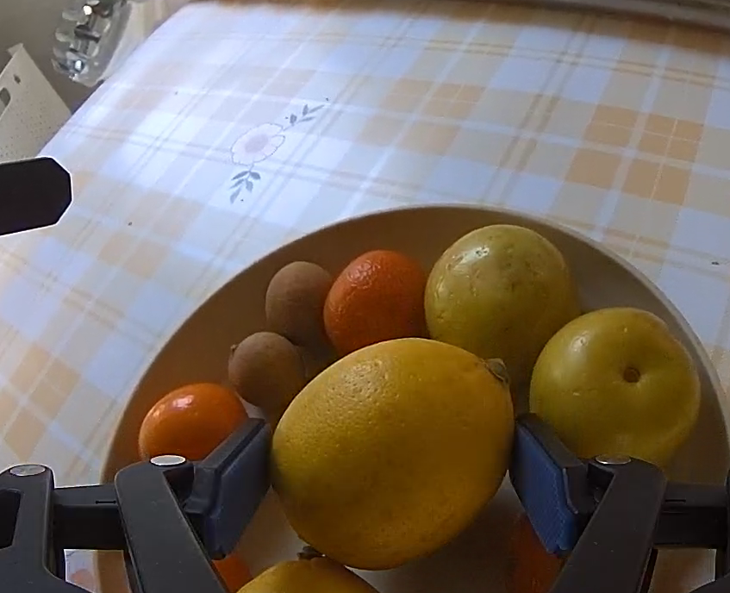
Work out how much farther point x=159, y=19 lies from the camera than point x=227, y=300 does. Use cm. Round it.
Subtracting the depth of point x=227, y=300 from that of point x=159, y=19 gives 35 centimeters.

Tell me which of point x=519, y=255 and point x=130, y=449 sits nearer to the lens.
Weighing point x=519, y=255 against point x=130, y=449 for camera distance, the nearer is point x=519, y=255.

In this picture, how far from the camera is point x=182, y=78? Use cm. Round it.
The z-distance from the camera to point x=182, y=78 is 40 centimeters.

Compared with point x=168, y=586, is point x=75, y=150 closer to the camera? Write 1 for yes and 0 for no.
0

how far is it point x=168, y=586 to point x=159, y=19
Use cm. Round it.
The distance separating point x=168, y=586 and point x=159, y=19 is roughly 63 centimeters.

